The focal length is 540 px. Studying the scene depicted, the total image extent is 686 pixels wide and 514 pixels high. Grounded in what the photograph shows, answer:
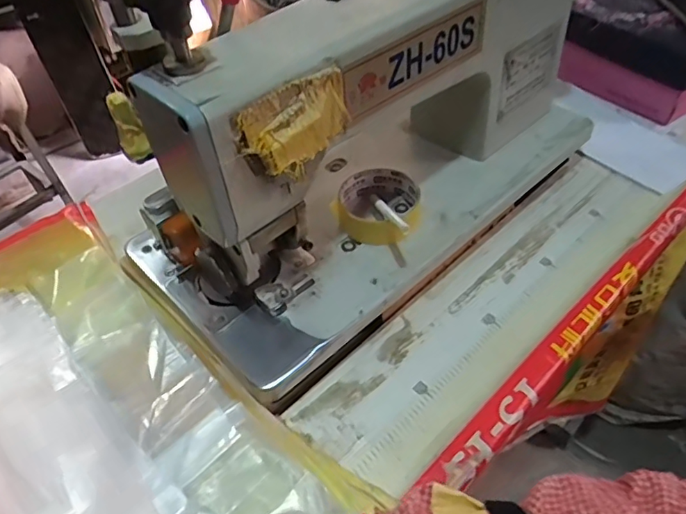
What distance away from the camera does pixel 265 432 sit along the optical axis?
16.15 inches

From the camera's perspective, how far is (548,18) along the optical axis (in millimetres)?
530

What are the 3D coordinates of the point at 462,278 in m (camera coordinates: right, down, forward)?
(0.123, 0.022, 0.550)

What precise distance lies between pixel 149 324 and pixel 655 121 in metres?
0.687

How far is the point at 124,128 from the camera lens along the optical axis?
0.406 metres

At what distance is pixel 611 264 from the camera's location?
22.29 inches

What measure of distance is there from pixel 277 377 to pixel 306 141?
19.2cm

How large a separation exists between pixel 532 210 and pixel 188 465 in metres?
0.447

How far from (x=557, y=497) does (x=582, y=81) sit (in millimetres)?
736

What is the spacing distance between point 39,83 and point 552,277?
6.639ft

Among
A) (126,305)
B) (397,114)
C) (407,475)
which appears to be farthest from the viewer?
(397,114)

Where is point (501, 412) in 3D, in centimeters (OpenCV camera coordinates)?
(13.0, 12.8, 44.1)

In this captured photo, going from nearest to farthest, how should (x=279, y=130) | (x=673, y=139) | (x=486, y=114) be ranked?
1. (x=279, y=130)
2. (x=486, y=114)
3. (x=673, y=139)

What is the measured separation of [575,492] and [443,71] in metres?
0.342

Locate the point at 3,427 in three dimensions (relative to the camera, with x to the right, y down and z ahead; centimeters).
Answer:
(-23.9, 12.0, 37.7)

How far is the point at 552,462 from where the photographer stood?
1.138 meters

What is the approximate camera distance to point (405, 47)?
0.417 meters

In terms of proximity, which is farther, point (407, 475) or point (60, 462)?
point (407, 475)

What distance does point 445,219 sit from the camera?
534 mm

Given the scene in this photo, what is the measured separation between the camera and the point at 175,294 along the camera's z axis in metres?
0.489

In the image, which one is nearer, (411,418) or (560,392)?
(411,418)

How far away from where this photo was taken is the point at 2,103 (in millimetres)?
1380
